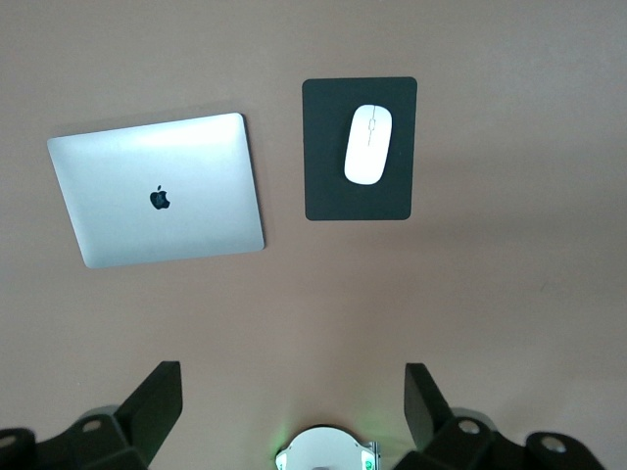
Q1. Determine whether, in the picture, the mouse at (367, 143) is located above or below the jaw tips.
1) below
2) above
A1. 2

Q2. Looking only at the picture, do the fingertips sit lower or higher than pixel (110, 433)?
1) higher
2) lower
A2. 1

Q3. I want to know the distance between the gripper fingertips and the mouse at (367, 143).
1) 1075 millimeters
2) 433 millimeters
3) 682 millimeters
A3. 2

